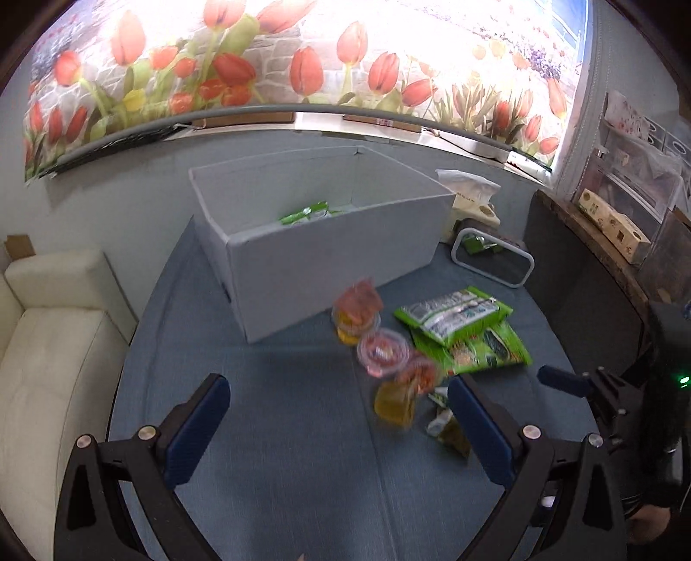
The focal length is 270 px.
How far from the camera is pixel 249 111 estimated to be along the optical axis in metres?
0.364

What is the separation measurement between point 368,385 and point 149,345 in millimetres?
233

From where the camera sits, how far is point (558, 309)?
1.052 m

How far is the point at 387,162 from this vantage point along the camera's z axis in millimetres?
375

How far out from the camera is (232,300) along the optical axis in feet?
0.739

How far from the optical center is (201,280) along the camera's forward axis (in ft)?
0.994

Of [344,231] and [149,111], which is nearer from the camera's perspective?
[344,231]

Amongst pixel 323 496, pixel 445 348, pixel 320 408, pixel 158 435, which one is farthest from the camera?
pixel 445 348

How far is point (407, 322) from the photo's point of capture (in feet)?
0.896

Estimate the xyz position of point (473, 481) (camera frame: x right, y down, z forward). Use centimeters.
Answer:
(11.9, 16.4, 17.4)

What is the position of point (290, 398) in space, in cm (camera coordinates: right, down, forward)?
(-4.5, 8.8, 22.0)

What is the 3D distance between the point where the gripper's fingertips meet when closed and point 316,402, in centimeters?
10.8

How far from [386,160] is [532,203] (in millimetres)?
543

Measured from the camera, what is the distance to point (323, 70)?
342mm

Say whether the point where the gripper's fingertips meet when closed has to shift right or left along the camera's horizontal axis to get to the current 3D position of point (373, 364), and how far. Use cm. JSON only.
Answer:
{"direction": "right", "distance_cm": 2.8}

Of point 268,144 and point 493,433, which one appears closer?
point 493,433

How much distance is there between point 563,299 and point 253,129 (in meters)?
1.455

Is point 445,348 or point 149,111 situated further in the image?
point 149,111

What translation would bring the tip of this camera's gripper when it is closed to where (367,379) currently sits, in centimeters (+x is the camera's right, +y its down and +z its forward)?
(2.5, 4.2, 11.2)

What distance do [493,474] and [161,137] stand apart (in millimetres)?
666

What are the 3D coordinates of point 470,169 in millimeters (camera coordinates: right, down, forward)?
(308, -307, 525)

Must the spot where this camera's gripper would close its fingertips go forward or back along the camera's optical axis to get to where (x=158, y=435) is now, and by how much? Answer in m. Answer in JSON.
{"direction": "back", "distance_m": 0.069}

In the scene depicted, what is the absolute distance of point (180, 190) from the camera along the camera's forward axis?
1.553 ft

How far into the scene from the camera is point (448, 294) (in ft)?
1.037

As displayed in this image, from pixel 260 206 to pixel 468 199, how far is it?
1.130ft

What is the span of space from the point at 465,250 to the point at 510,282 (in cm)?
9.5

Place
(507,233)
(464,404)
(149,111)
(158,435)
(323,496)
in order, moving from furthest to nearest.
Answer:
1. (507,233)
2. (149,111)
3. (323,496)
4. (464,404)
5. (158,435)
